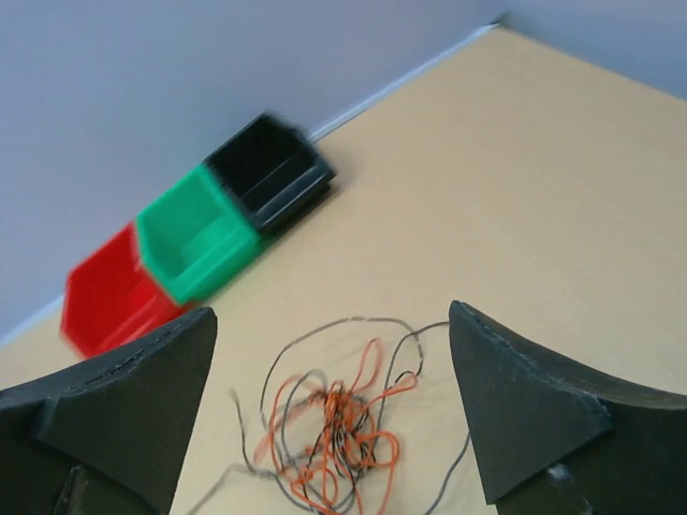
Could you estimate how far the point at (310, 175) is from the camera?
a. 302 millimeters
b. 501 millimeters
b
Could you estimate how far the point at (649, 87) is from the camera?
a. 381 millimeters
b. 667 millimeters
a
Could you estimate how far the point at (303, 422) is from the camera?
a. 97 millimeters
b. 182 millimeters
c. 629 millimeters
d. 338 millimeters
d
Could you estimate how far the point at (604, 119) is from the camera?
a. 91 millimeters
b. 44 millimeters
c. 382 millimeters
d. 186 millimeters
c
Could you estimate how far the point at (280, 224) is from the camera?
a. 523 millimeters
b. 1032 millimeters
a
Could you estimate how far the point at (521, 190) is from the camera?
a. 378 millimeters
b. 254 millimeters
a
